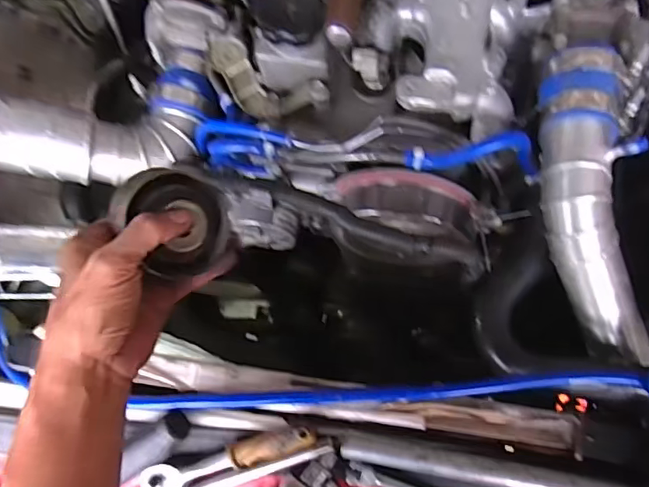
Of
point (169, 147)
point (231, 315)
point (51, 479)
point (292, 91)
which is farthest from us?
point (231, 315)

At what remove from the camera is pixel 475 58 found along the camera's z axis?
20.23 inches

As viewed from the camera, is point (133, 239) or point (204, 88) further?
point (204, 88)

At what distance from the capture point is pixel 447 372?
0.835 m

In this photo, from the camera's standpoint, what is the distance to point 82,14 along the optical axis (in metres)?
0.876

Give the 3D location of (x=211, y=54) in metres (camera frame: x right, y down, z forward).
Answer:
(-0.104, -0.179, 0.566)

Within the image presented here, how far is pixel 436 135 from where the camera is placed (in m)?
0.516

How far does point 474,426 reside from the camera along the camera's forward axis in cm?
47.2

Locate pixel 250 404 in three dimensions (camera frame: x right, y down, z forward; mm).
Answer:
(-69, 158, 498)

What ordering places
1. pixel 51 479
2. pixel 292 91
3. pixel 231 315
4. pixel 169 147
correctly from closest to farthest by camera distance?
pixel 51 479 < pixel 292 91 < pixel 169 147 < pixel 231 315

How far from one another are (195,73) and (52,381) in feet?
1.411

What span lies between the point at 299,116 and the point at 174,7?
218 mm

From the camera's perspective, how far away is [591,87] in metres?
0.494

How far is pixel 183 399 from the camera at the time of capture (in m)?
0.503

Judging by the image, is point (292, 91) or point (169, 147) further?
point (169, 147)

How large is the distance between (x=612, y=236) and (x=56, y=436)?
46.7cm

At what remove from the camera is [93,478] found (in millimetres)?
337

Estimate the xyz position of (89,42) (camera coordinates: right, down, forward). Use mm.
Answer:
(-322, -273, 846)

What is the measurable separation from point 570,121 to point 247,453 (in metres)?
0.442

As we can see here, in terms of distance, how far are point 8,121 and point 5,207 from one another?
305 mm

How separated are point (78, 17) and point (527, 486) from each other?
0.876 metres

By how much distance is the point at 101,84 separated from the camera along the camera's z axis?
0.822 metres
